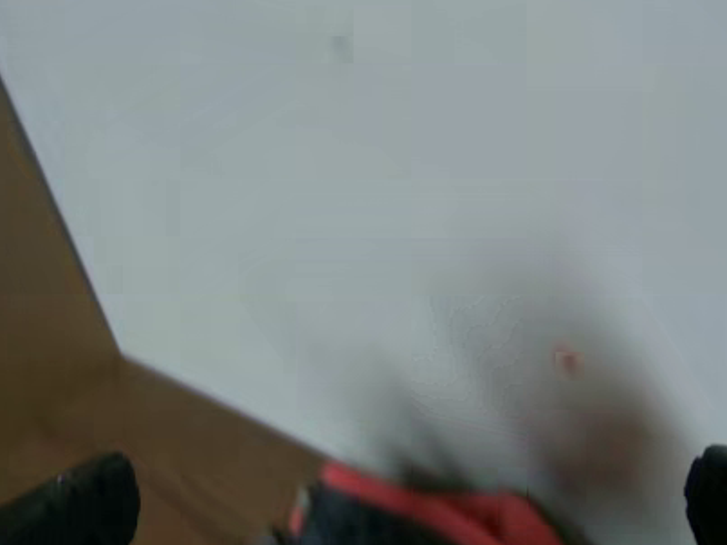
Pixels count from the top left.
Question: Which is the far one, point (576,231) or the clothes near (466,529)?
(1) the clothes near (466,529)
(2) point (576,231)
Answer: 1

